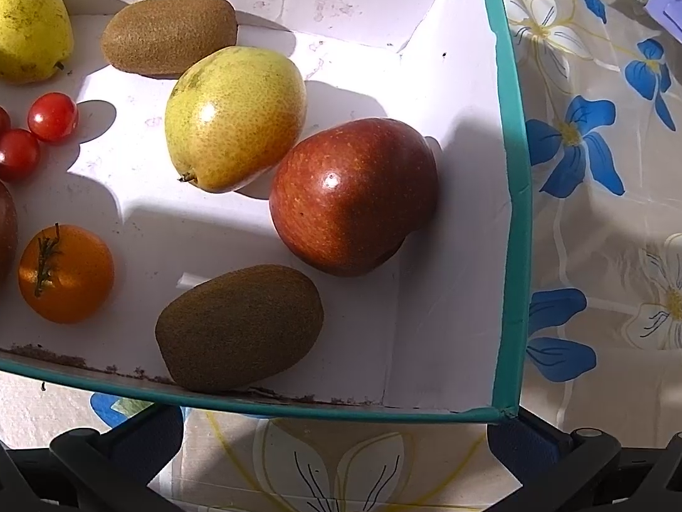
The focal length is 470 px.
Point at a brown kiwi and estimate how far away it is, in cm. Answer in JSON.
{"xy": [241, 326], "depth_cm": 17.0}
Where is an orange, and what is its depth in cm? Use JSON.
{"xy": [68, 267], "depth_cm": 16.0}
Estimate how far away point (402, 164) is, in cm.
16.4
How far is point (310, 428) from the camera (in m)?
0.201
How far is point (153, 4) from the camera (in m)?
0.191
